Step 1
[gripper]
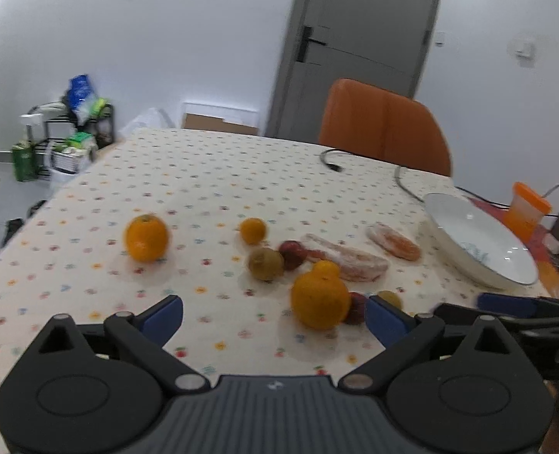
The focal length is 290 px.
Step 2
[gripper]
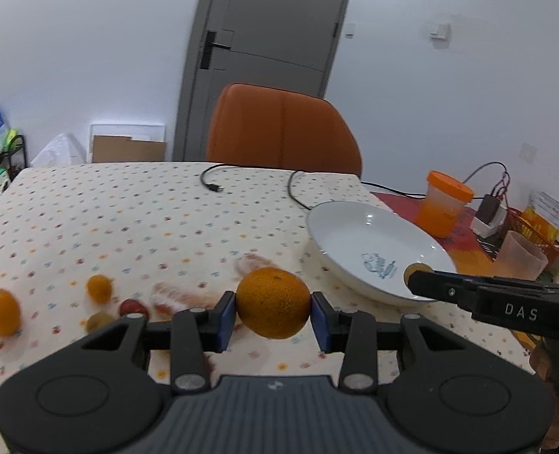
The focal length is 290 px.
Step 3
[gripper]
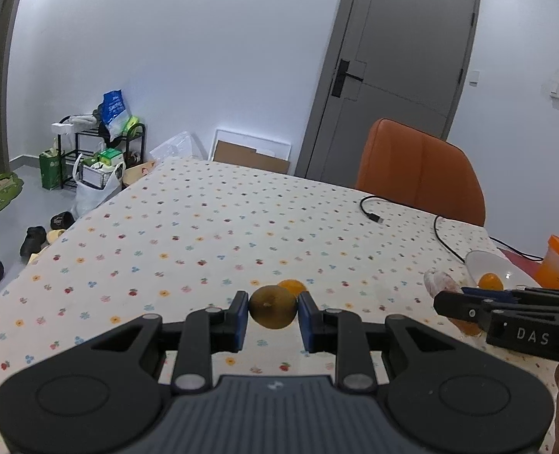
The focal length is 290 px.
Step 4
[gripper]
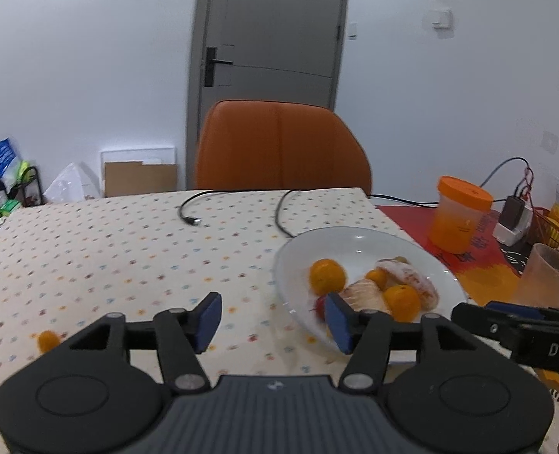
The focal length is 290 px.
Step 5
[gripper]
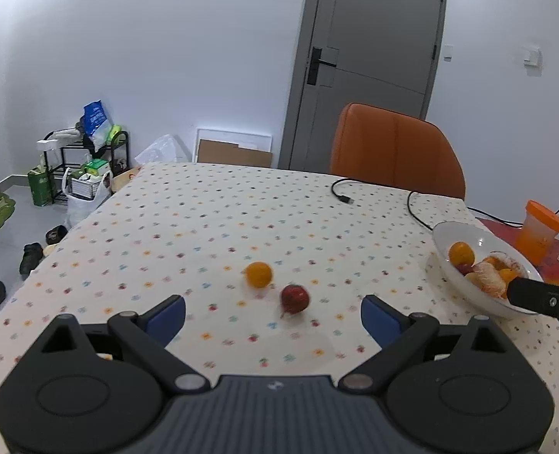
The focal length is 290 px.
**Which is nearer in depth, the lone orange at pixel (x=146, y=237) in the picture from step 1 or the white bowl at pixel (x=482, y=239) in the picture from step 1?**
The lone orange

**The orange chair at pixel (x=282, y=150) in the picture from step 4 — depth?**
0.700m

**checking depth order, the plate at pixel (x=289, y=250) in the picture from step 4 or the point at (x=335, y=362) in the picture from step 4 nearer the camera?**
The point at (x=335, y=362) in the picture from step 4

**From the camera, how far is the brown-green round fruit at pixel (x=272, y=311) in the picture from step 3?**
0.144m

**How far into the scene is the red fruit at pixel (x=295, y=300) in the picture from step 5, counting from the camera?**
0.235m

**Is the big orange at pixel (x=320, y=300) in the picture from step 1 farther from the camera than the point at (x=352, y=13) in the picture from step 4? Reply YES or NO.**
NO

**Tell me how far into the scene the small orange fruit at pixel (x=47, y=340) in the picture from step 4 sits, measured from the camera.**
0.165m

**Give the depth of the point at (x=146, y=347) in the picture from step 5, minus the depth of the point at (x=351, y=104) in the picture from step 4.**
-1.422m

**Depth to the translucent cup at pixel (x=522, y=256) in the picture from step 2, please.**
0.296m

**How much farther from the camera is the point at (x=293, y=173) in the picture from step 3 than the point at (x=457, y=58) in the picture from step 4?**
0.996m

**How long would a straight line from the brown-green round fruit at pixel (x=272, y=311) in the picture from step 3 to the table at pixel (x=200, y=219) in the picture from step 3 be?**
0.208m

